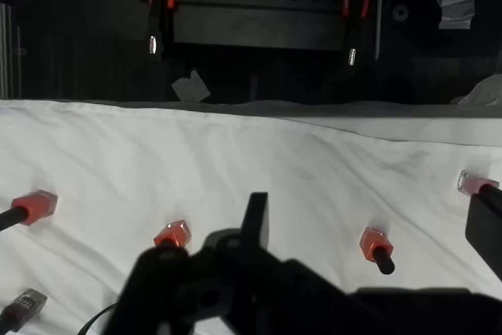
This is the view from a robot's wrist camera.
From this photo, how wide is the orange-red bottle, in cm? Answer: Roughly 3.6 cm
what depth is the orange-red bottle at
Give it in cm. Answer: Roughly 45.6 cm
